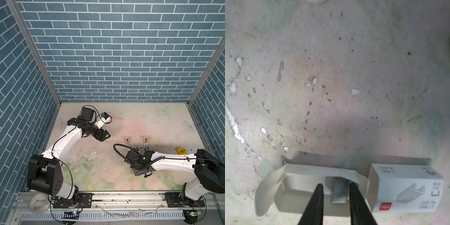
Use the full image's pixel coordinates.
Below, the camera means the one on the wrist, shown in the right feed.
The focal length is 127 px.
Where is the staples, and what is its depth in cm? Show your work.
Pixel: (338, 191)
Edge pixels: (338, 203), (342, 177)
Size in pixels = √((342 - 338)² + (203 - 177)²) = 26 px
Real size ≈ 2.0 cm
Depth = focal length · real size / size in pixels = 127 · 2.0 / 26 = 9.8 cm
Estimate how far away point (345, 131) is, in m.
0.096
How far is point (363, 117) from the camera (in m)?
0.095
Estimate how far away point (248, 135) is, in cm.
8.9
